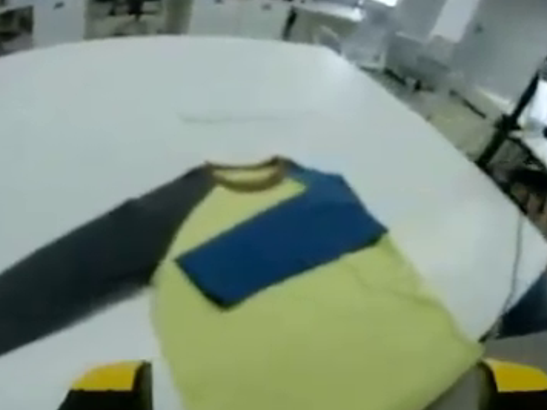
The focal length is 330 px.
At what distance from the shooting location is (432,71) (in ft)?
10.228

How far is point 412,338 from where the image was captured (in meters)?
0.356

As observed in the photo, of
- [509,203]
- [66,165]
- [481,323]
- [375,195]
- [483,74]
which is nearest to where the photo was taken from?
[481,323]

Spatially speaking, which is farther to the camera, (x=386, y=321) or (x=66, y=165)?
(x=66, y=165)

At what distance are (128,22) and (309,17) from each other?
91.84 inches

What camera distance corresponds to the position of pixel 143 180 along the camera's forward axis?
18.01 inches

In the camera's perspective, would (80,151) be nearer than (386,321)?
No

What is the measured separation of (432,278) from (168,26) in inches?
125.74

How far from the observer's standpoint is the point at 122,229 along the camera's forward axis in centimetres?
38.0

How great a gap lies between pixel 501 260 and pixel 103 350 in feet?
2.188

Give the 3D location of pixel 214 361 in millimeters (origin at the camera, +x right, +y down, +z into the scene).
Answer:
(-62, 153, 293)

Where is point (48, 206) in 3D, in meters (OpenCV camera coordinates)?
(-0.317, -0.004, 0.378)

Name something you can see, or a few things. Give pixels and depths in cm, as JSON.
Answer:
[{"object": "shirt", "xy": [292, 321], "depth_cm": 34.5}, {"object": "grey sleeve", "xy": [54, 283], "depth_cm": 30.3}]

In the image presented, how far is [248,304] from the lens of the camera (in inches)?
13.73

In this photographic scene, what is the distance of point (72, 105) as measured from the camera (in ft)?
1.865

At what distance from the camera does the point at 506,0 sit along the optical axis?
3.214m

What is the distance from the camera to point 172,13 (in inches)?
98.99

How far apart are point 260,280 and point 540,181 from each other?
361 mm
